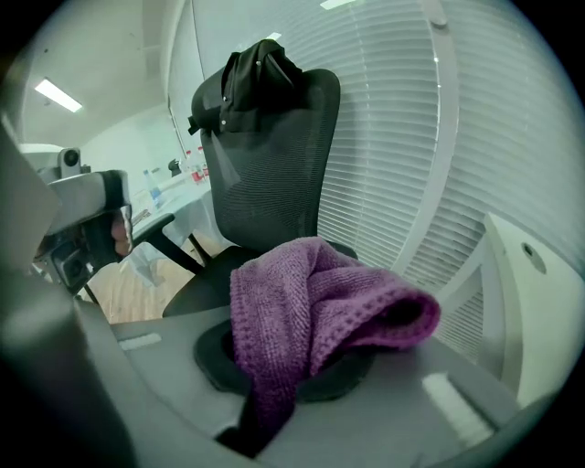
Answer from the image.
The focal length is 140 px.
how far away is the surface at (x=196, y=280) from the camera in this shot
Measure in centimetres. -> 50.1 cm.
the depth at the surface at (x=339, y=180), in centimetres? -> 39.9 cm.
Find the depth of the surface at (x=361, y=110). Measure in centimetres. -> 24.4 cm.
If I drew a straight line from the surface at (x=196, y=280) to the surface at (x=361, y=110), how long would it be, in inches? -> 31.5 in.
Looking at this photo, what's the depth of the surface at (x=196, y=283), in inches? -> 19.2 in.
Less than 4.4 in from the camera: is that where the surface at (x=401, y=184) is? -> No.
